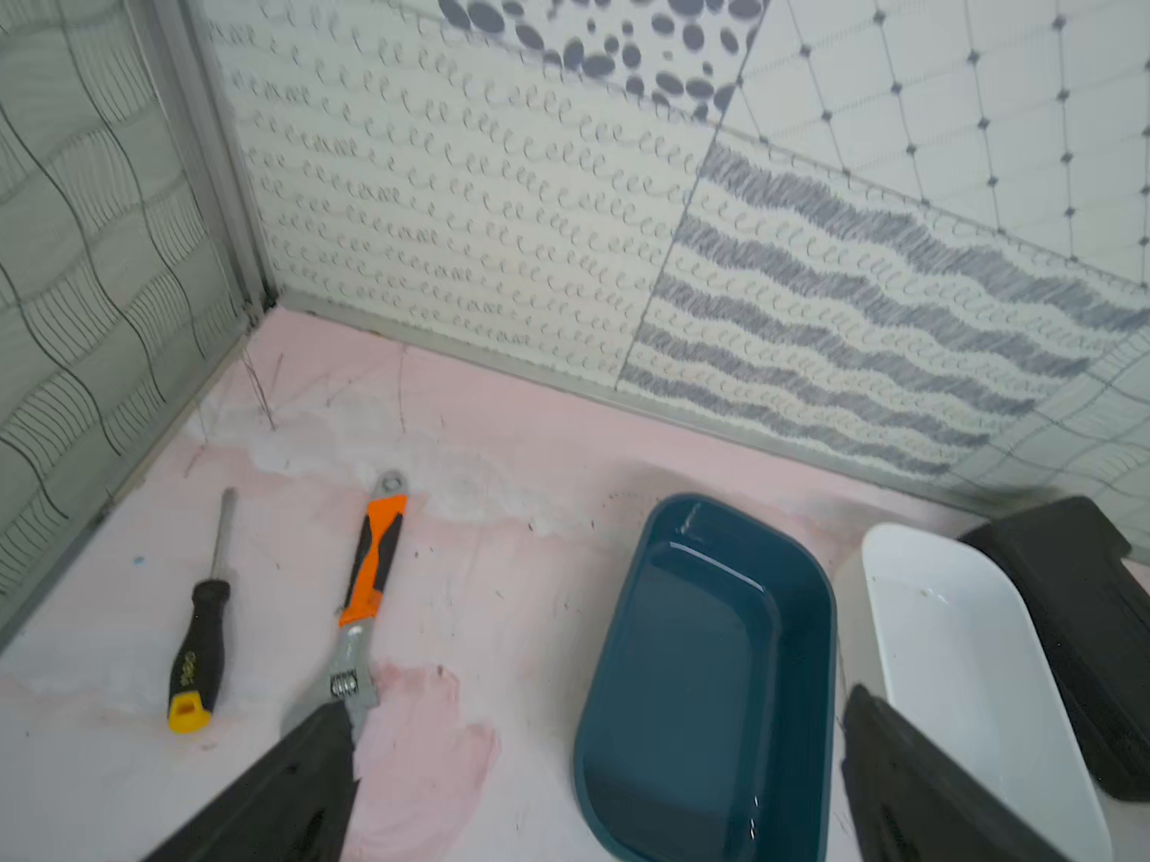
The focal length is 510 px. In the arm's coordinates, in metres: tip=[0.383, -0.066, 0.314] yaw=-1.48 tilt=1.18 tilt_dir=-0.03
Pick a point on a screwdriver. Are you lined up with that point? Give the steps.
Screwdriver: at (198, 647)
Spot straight below the gripper: (476, 849)
Offset right in the image ≈ -0.187 m
Offset up in the image ≈ 0.092 m
Image right, in the arm's axes = (cos(yaw), sin(yaw)) = (cos(-1.48), sin(-1.48)) = (0.091, -0.996)
Image up, in the arm's axes = (-sin(yaw), cos(yaw)) = (0.996, 0.091)
Move = offset right × image right + offset up × image up = -0.187 × (0.091, -0.996) + 0.092 × (0.996, 0.091) = (0.075, 0.195) m
Goal = tip + move = (0.383, -0.066) + (0.075, 0.195) = (0.458, 0.129) m
Length of the move = √(0.075² + 0.195²) = 0.209 m
Lined up (within 0.02 m)? 0.209 ≥ 0.02, so no
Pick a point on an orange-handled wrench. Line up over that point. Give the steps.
Orange-handled wrench: at (371, 581)
Spot straight below the gripper: (476, 849)
Offset right in the image ≈ -0.099 m
Offset up in the image ≈ 0.147 m
Image right, in the arm's axes = (cos(yaw), sin(yaw)) = (cos(-1.48), sin(-1.48)) = (0.091, -0.996)
Image up, in the arm's axes = (-sin(yaw), cos(yaw)) = (0.996, 0.091)
Move = offset right × image right + offset up × image up = -0.099 × (0.091, -0.996) + 0.147 × (0.996, 0.091) = (0.137, 0.112) m
Goal = tip + move = (0.383, -0.066) + (0.137, 0.112) = (0.520, 0.046) m
Length of the move = √(0.137² + 0.112²) = 0.177 m
Already lined up (within 0.02 m)? 0.177 ≥ 0.02, so no
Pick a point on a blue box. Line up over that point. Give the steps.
Blue box: at (704, 694)
Spot straight below the gripper: (476, 849)
Offset right in the image ≈ 0.161 m
Offset up in the image ≈ 0.092 m
Image right, in the arm's axes = (cos(yaw), sin(yaw)) = (cos(-1.48), sin(-1.48)) = (0.091, -0.996)
Image up, in the arm's axes = (-sin(yaw), cos(yaw)) = (0.996, 0.091)
Move = offset right × image right + offset up × image up = 0.161 × (0.091, -0.996) + 0.092 × (0.996, 0.091) = (0.106, -0.152) m
Goal = tip + move = (0.383, -0.066) + (0.106, -0.152) = (0.489, -0.218) m
Length of the move = √(0.106² + (-0.152)²) = 0.185 m
Already lined up (within 0.02 m)? 0.185 ≥ 0.02, so no
